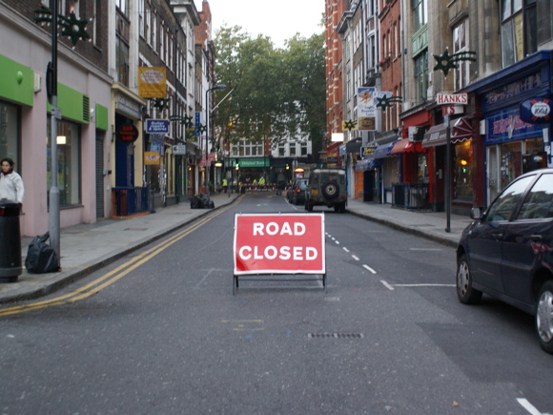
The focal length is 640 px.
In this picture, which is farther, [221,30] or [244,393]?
[221,30]

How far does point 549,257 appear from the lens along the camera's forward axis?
5.51 m

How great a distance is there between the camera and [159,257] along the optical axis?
13.3 meters

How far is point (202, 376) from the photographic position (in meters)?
4.94

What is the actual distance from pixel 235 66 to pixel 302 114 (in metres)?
8.61

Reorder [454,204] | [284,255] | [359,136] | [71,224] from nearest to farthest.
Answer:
[284,255], [71,224], [454,204], [359,136]

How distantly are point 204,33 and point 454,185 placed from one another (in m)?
53.5

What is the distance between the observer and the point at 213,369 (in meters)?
5.12

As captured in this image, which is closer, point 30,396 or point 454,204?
point 30,396

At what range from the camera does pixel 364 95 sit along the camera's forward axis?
35.4 m

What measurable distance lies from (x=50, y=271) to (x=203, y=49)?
58865mm

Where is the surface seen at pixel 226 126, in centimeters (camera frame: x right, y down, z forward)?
(-572, -927, 7350)

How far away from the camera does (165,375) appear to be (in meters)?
4.98

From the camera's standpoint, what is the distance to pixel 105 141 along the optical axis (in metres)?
24.4

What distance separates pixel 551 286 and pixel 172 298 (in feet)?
15.7

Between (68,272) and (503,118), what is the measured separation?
49.8ft

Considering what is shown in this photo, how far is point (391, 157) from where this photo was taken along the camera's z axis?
37536 mm

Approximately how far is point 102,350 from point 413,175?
1142 inches

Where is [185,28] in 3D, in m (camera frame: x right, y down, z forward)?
(-7.07, -13.92, 49.90)

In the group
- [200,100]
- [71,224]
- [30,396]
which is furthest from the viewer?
[200,100]

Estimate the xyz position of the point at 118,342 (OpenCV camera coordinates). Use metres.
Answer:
(-1.48, 1.27, 6.03)

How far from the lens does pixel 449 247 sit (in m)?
15.1

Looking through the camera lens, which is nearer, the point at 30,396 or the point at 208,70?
the point at 30,396
